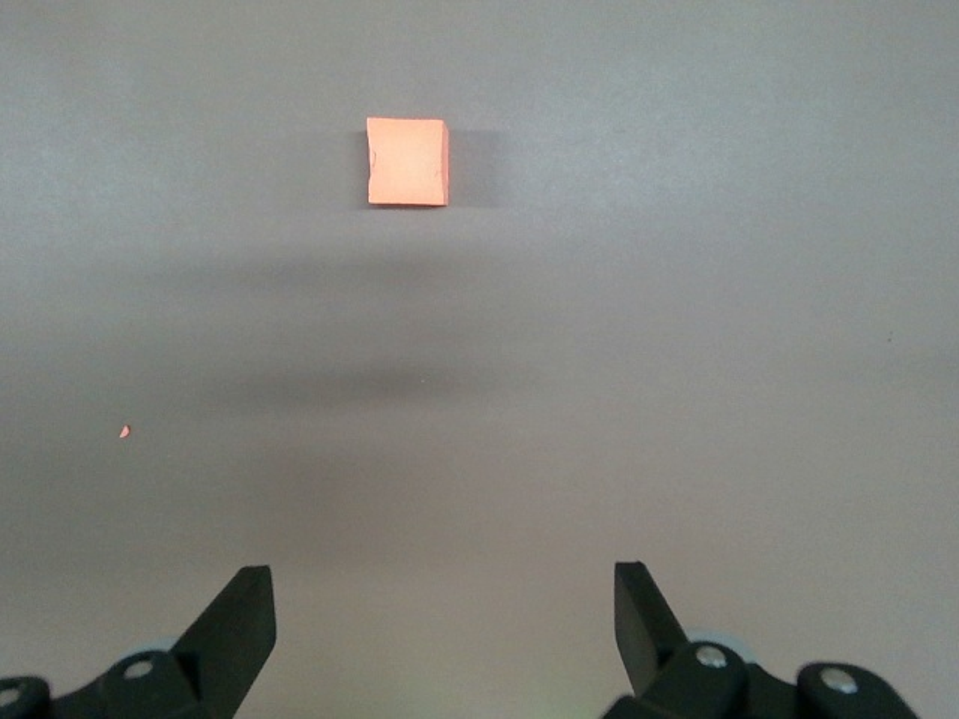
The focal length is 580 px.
**Question:** I'm trying to tell which is farther from the camera, the orange block or the tiny orange crumb.
**Answer:** My answer is the tiny orange crumb.

**Question:** I'm about to grab the orange block. How wide is it, in cm?
**Answer:** Somewhere near 6.3 centimeters.

**Question:** Any idea how far the tiny orange crumb at (125, 432) is from the orange block at (406, 164), in cm?
**Answer:** About 38.6 centimeters.

